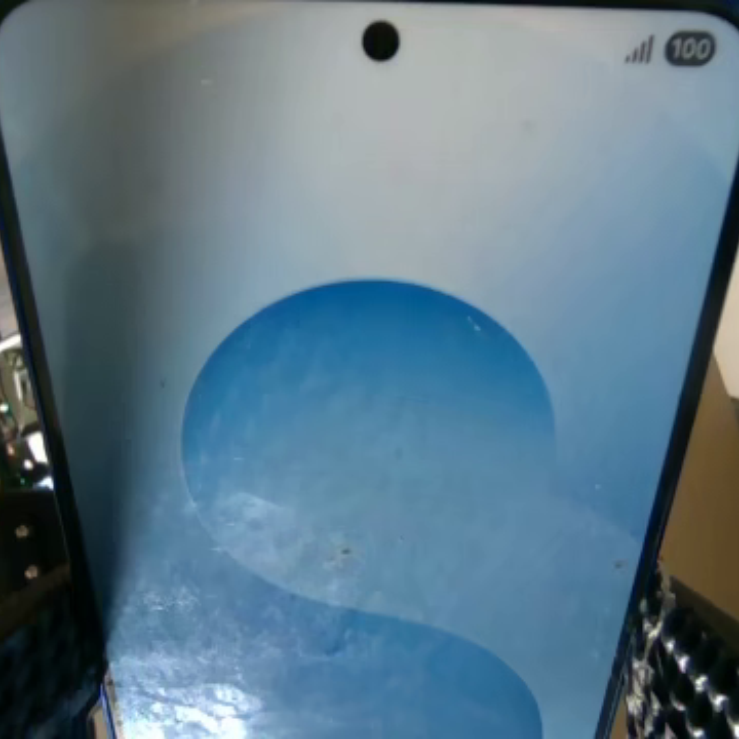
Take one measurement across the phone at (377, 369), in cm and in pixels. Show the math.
Physical size ~ 7.7 cm
Edge pixels: (35, 369), (705, 369)
Size in the image = 705 - 35 = 670 px
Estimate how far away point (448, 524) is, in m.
0.083
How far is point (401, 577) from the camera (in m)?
0.087
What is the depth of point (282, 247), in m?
0.071
